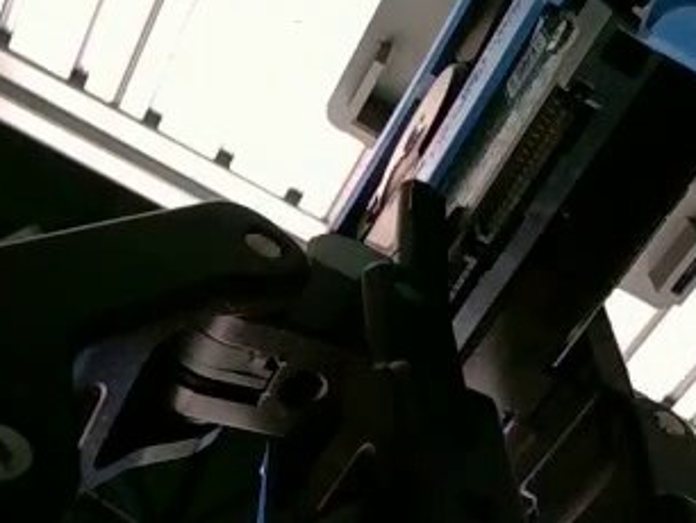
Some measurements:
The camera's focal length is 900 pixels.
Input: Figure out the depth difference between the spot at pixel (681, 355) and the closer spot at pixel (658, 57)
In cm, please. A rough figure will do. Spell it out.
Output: Thirty-seven centimetres.
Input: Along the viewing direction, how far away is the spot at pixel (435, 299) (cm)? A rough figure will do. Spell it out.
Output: Twelve centimetres.
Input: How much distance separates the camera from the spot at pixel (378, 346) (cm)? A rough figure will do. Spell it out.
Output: Eleven centimetres.
